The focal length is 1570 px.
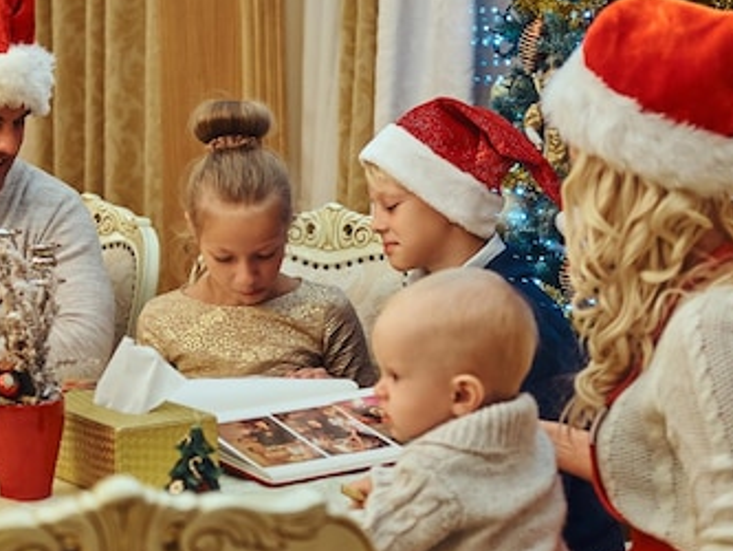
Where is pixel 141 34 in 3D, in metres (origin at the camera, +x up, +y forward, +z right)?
(0.72, 4.68, -0.67)

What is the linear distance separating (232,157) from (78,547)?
1.97 m

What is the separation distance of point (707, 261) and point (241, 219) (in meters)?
1.40

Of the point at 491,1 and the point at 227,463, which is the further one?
the point at 491,1

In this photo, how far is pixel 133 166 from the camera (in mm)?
4720

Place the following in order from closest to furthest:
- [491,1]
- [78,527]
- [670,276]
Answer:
[78,527], [670,276], [491,1]

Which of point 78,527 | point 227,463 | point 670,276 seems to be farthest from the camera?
point 227,463

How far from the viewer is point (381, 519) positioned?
5.62 feet

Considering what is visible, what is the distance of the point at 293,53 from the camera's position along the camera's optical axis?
4555 millimetres

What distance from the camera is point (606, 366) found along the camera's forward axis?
178 centimetres

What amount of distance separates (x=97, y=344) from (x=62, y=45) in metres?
2.07

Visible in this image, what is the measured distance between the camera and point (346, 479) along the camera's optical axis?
2118 mm

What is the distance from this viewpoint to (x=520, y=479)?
179 centimetres

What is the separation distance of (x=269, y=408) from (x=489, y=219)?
1.97ft

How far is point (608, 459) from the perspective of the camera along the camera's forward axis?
1754 millimetres

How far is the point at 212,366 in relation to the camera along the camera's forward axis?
310 cm

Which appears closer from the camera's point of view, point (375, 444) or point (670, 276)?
point (670, 276)

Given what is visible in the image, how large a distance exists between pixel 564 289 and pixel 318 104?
1276mm

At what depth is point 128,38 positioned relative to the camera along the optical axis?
4667mm

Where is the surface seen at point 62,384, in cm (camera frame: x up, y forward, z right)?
(-17, 239, -46)

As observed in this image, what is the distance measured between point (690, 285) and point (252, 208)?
139cm

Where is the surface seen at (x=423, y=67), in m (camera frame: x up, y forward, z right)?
(0.54, 4.11, 0.15)

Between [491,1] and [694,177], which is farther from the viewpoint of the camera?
[491,1]
